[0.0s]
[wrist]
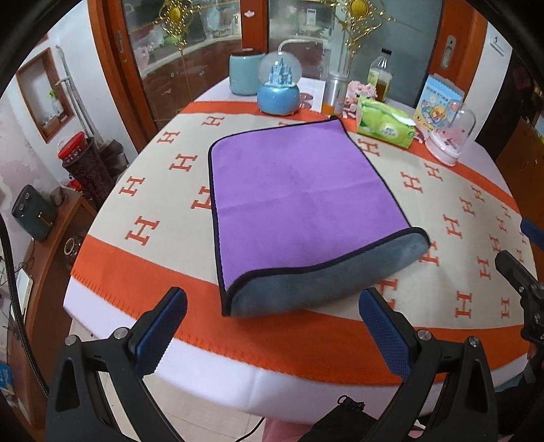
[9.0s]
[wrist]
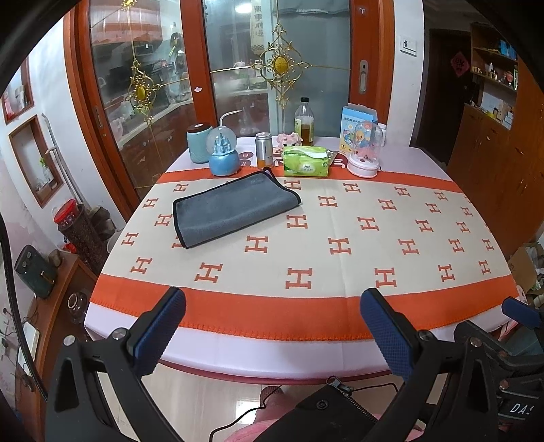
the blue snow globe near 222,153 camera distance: 60 centimetres
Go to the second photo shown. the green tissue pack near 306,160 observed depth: 57 centimetres
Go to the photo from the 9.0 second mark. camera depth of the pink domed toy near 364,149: 57 centimetres
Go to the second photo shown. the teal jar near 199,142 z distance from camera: 66 centimetres
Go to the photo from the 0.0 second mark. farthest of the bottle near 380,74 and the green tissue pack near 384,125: the bottle
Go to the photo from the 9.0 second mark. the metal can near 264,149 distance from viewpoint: 61 centimetres
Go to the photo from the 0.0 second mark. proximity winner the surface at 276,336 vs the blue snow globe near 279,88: the surface at 276,336
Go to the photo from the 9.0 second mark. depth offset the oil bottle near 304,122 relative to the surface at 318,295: 34 centimetres
